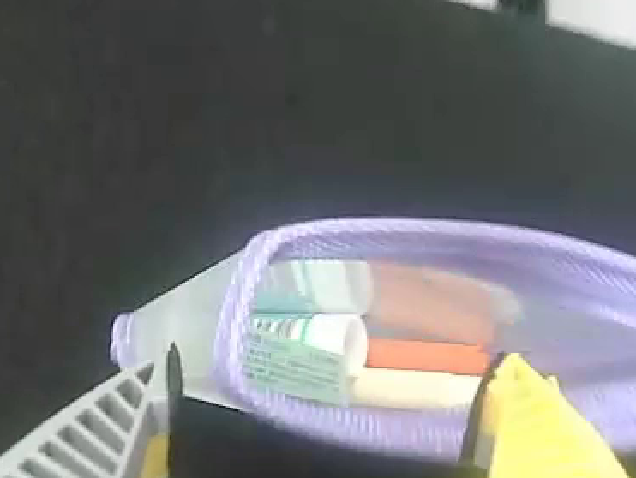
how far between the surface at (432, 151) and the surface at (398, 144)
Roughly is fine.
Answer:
Roughly 2 centimetres.
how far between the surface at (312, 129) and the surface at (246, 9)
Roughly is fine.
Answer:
Roughly 7 centimetres.
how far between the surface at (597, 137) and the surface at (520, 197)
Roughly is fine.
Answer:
Roughly 6 centimetres.
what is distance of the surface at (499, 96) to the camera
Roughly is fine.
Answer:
Roughly 42 centimetres.
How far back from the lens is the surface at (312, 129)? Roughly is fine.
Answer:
Roughly 38 centimetres.
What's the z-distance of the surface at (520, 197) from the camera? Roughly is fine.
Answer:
Roughly 40 centimetres.
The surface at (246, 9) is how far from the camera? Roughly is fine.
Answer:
Roughly 38 centimetres.
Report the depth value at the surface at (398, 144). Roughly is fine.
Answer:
Roughly 39 centimetres.
